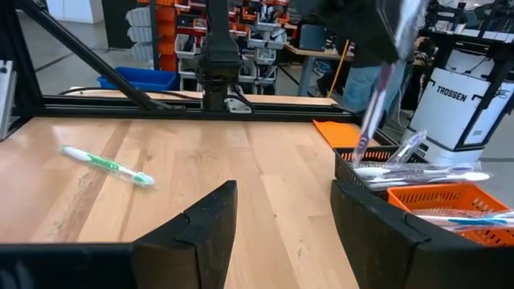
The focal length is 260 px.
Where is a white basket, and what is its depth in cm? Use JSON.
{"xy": [138, 15], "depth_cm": 217.4}
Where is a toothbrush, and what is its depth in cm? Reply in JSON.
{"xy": [140, 177], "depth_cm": 36.9}
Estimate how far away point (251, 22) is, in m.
1.962
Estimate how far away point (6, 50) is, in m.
0.441
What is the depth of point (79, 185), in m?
0.360
